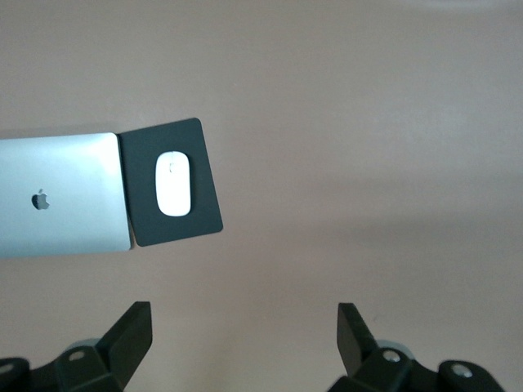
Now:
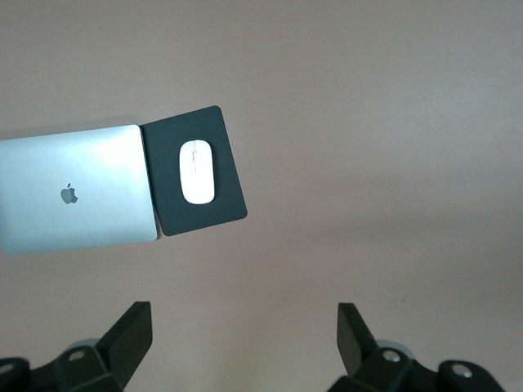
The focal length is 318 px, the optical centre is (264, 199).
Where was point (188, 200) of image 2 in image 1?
[163, 212]
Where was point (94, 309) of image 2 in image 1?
[62, 318]
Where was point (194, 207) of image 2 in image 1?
[169, 219]
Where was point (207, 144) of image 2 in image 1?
[185, 156]
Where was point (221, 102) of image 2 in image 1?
[201, 114]
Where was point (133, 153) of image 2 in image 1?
[109, 162]
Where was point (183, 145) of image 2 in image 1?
[160, 156]
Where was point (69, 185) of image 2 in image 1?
[41, 191]
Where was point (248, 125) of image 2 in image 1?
[227, 139]
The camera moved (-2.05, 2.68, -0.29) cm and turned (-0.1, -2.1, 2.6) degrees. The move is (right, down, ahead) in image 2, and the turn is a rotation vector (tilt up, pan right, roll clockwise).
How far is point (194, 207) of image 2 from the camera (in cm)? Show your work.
Same point in image 1: (169, 219)
Lens distortion: small
With the camera's turn undone = (169, 219) rotated by (0.1, 2.1, -2.6) degrees = (183, 222)
Shift in y = 222 - 207 = 15 px
Pixels from centre = 222 - 199 = 23 px
Depth = (focal length * move down - pixels from centre * move ahead) / shift = (318 * 2.68 - 23 * (-0.29)) / 15 = (852.24 - (-6.67)) / 15 = 858.91 / 15 = 57.3 cm
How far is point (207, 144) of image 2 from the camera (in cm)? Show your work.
Same point in image 1: (185, 156)
Lens distortion: small
With the camera's turn undone = (185, 156) rotated by (0.1, 2.1, -2.6) degrees = (195, 159)
Shift in y = 159 - 144 = 15 px
Pixels from centre = 159 - 199 = -40 px
Depth = (focal length * move down - pixels from centre * move ahead) / shift = (318 * 2.68 - (-40) * (-0.29)) / 15 = (852.24 - 11.6) / 15 = 840.64 / 15 = 56.0 cm
